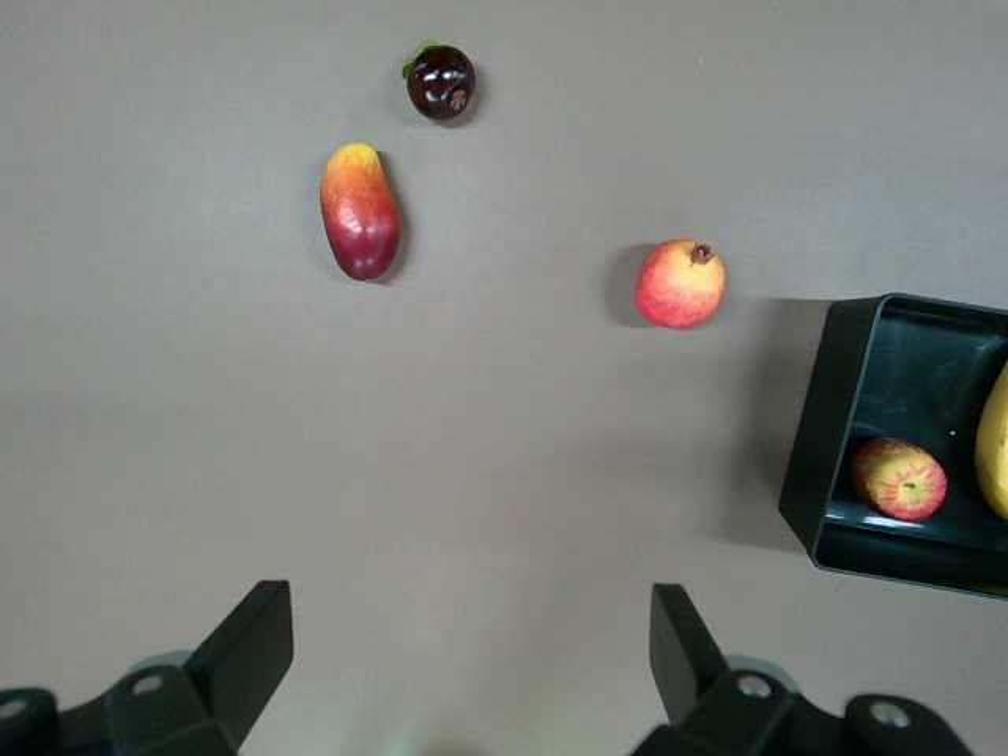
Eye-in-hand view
### Which way, right or left, should the box located at (907, 366) be pushed, as seen from the camera, to bring it to the middle of the picture?
Left.

### If this photo were printed on thin paper and viewed from the front, which side would the apple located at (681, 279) be on, left or right?
Right.

